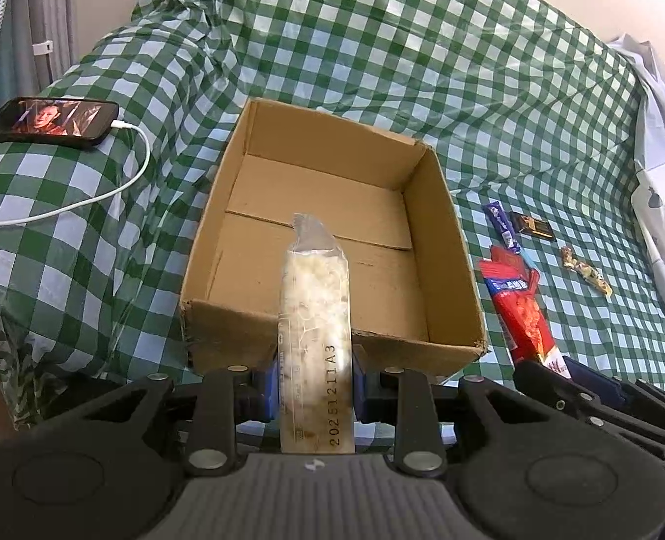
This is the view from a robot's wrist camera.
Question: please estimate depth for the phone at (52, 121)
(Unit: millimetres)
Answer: Maybe 278 millimetres.

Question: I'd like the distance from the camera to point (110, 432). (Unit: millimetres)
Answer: 59 millimetres.

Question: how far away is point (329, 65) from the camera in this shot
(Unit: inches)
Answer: The camera is 25.8 inches from point (329, 65).

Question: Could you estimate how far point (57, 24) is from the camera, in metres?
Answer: Its depth is about 0.571 metres.

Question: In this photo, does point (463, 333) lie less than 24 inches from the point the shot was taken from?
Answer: yes

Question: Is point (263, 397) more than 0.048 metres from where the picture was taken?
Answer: yes

